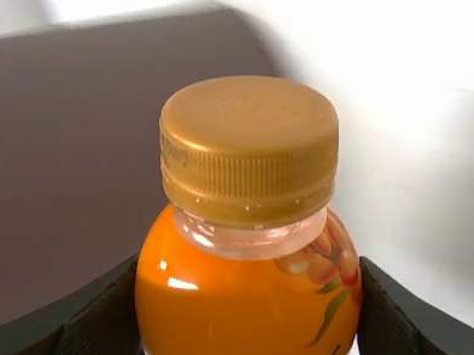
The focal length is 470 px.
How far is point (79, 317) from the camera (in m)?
0.09
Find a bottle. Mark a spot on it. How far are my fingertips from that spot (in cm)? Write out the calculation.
Where the fingertips would meet: pixel (252, 266), depth ≈ 14.9 cm
Bottle: pixel (249, 285), depth ≈ 10.4 cm
Forward = object depth − fingertip depth = 10.4 − 14.9 = -4.5 cm
Right of the fingertips ≈ 0.1 cm
Down from the fingertips ≈ -0.1 cm
Total distance = √(forward² + right² + down²) = √((-4.5)² + 0.1² + (-0.1)²) = 4.5 cm
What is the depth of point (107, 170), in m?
0.21
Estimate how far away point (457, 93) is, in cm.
18.5
